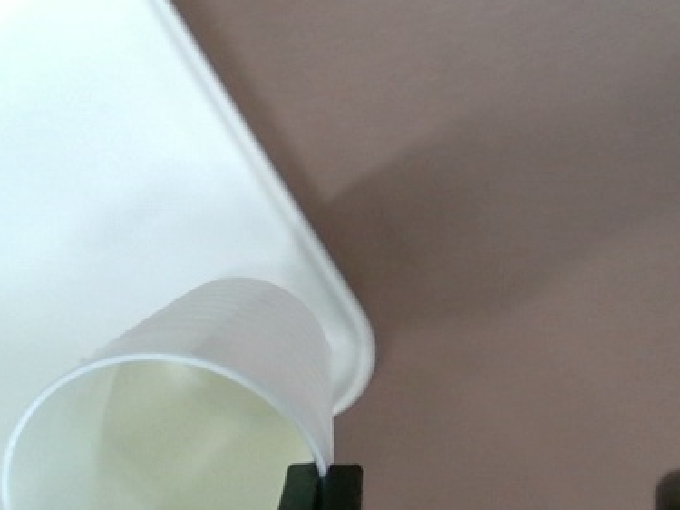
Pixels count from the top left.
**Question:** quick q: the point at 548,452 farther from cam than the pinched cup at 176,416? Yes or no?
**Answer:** yes

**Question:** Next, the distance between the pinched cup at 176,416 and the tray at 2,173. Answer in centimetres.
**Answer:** Roughly 13.7 centimetres in a straight line.

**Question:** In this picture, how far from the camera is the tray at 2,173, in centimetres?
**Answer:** Close to 28.8 centimetres.

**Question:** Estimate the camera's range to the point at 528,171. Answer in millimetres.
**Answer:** I'd say 272 millimetres.

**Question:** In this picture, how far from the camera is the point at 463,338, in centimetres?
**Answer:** About 29.1 centimetres from the camera.

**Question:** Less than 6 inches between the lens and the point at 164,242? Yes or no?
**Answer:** no

